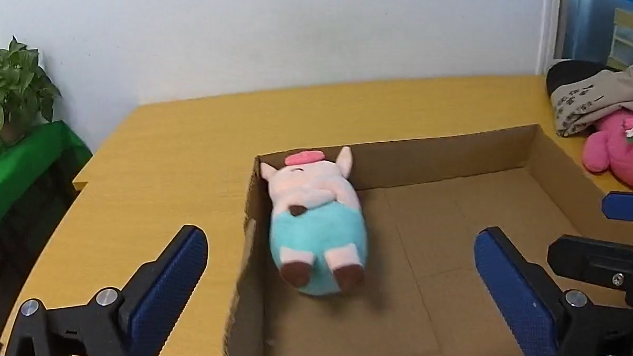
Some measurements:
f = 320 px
**Question:** What distance is the cardboard box from the camera at? Use a full sentence.
**Answer:** Judging by eye, the cardboard box is 25.0 centimetres from the camera.

**Question:** In this picture, how far from the camera is the plush pig @ 318,230? Use a full sentence.
**Answer:** Judging by eye, the plush pig @ 318,230 is 28.4 centimetres from the camera.

**Question:** how wide the plush pig @ 318,230 is? Use a full sentence.
**Answer:** The real-world width of the plush pig @ 318,230 is close to 9.0 centimetres.

